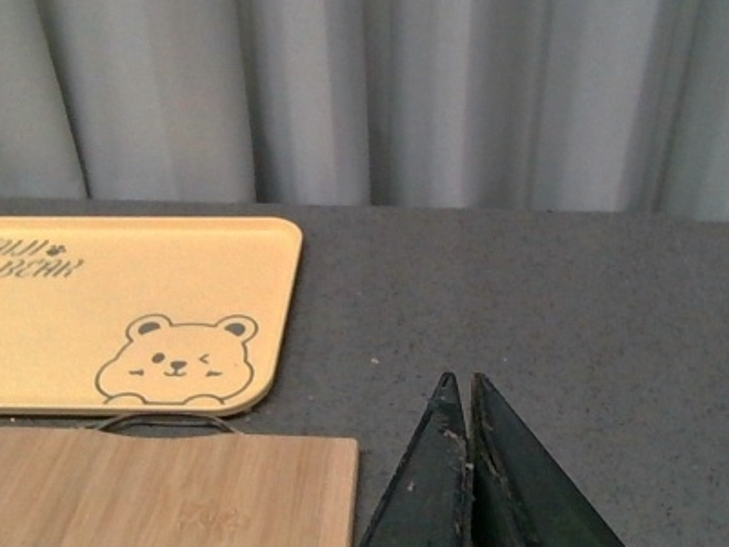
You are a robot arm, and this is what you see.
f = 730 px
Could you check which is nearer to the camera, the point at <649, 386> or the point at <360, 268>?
The point at <649, 386>.
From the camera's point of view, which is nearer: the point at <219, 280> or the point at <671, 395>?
The point at <671, 395>.
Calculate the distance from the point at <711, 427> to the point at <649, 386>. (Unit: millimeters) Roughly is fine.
46 mm.
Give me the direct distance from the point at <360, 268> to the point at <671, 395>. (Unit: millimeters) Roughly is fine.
255 mm.
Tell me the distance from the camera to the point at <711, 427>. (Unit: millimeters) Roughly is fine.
449 mm.
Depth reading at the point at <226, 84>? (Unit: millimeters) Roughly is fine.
628 mm.
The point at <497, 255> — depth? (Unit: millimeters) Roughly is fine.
612 mm.
